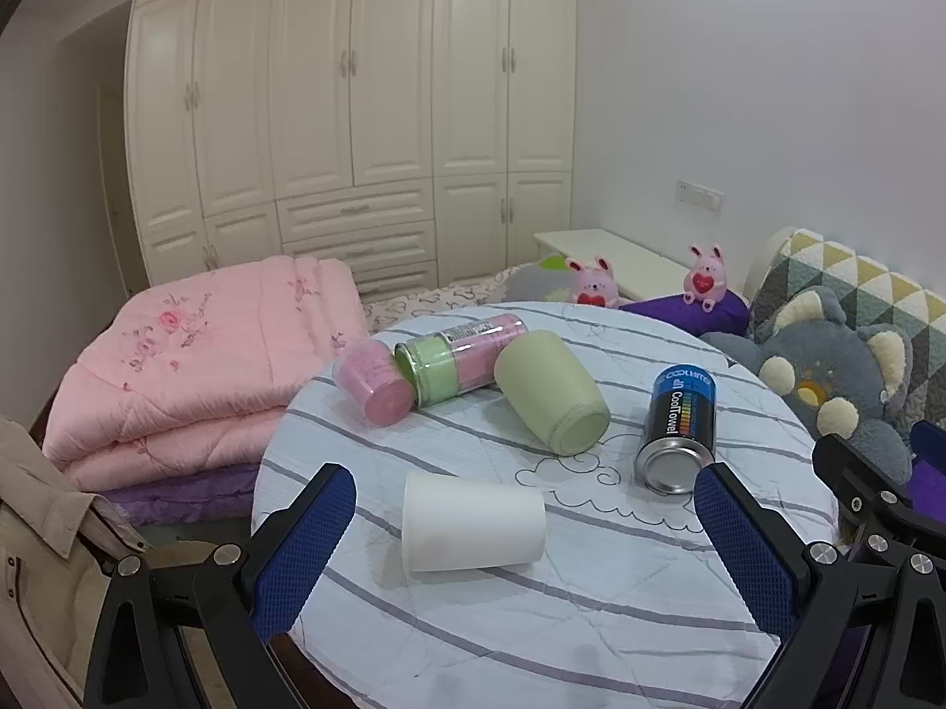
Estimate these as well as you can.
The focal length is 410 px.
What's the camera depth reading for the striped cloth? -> 18.8 centimetres
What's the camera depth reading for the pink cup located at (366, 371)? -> 36.3 centimetres
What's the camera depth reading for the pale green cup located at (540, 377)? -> 35.1 centimetres
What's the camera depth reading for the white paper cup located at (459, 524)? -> 21.8 centimetres
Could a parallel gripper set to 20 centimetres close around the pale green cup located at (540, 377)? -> Yes
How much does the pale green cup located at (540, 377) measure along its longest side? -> 11.9 centimetres
